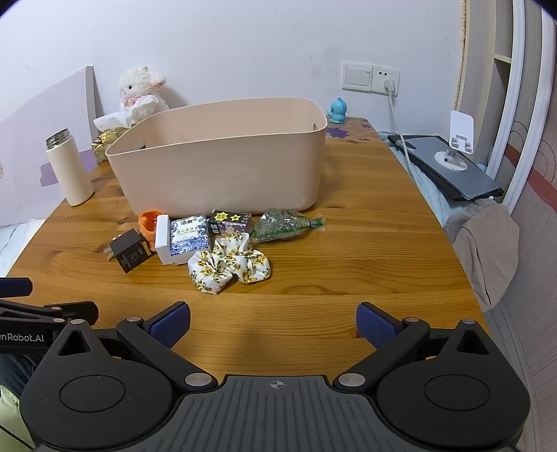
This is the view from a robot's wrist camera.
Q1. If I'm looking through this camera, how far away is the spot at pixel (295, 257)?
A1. 11.6 inches

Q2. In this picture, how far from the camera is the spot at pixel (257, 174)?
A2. 11.6 inches

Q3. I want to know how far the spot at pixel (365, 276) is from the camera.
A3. 10.7 inches

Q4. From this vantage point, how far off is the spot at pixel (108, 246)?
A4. 12.6 inches

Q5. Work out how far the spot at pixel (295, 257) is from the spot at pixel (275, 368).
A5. 5.1 inches

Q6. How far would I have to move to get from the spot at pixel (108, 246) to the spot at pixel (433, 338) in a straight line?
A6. 15.4 inches

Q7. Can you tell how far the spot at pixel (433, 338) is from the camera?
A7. 3.1 inches

